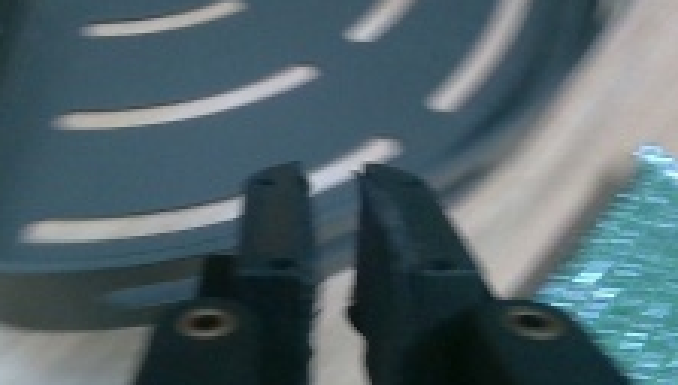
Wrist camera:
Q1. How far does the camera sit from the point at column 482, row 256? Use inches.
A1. Approx. 8.1 inches.

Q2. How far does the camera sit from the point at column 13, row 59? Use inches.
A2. Approx. 8.4 inches.

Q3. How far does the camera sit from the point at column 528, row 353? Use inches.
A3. Approx. 2.7 inches.

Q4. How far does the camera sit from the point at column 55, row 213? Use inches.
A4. Approx. 7.4 inches.

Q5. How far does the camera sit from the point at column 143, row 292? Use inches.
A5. Approx. 6.2 inches.

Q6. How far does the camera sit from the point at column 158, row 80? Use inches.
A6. Approx. 8.6 inches.

